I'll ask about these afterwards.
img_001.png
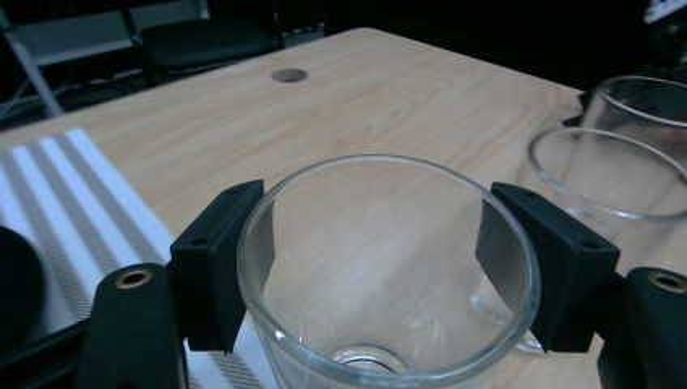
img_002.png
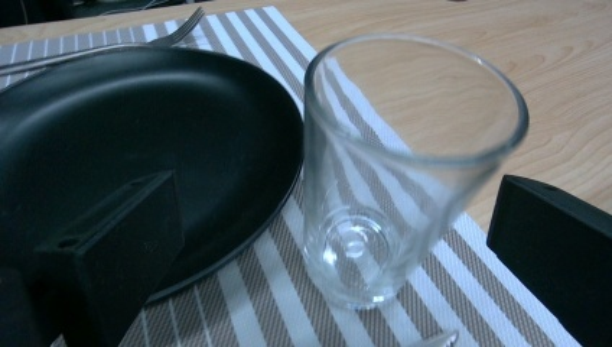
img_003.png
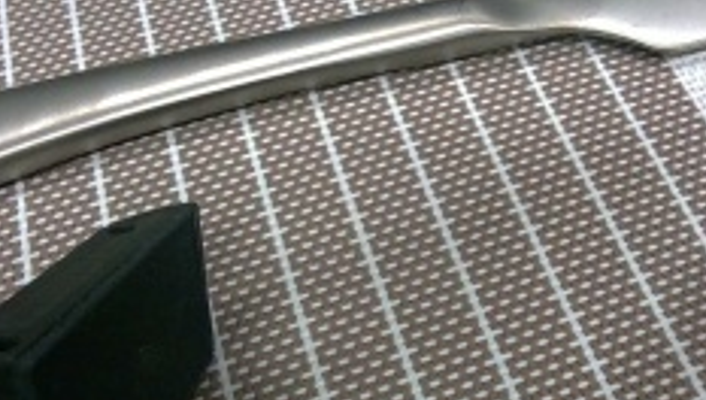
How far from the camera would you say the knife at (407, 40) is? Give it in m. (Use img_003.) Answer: 0.116
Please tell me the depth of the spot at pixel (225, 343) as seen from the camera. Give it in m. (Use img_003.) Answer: 0.100
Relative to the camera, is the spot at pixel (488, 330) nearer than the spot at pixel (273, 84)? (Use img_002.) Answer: Yes.
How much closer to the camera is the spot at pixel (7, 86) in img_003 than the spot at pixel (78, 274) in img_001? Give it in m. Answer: 0.100
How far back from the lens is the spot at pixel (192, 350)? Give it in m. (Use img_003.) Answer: 0.089
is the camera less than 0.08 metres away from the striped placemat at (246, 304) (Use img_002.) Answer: No.
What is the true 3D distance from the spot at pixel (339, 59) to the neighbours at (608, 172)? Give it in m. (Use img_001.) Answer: 0.418
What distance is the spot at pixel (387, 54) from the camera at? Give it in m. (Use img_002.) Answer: 0.118
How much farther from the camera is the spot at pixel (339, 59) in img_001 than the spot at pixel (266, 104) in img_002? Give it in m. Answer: 0.290
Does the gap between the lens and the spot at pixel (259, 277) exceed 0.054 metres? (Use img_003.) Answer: Yes.
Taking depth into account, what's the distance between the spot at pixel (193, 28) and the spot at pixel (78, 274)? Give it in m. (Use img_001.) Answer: 1.123
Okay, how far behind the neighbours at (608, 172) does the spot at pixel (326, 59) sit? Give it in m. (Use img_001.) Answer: 0.347
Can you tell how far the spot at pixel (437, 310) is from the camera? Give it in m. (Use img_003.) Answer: 0.099
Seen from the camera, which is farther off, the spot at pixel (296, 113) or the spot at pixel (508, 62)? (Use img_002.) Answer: spot at pixel (508, 62)
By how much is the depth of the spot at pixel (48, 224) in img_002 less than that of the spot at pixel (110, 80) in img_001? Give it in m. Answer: 1.460
